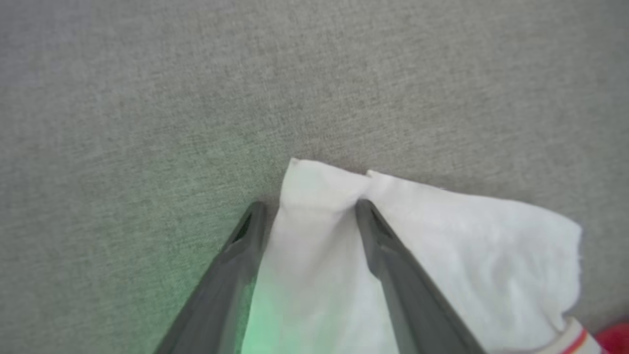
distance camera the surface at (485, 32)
0.108 m
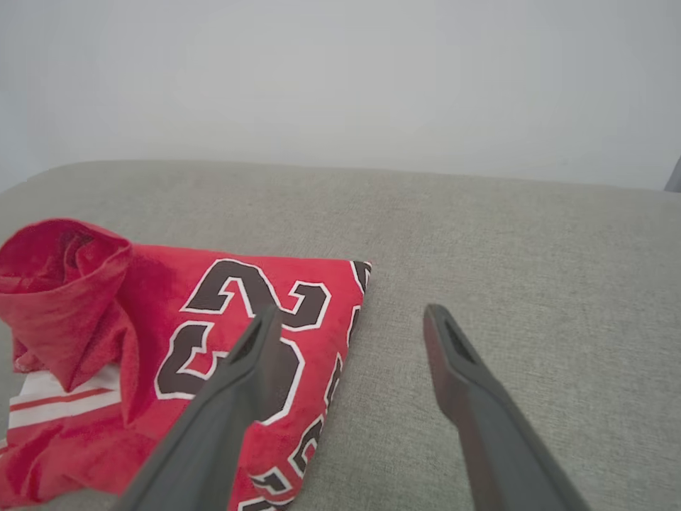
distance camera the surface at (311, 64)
0.527 m
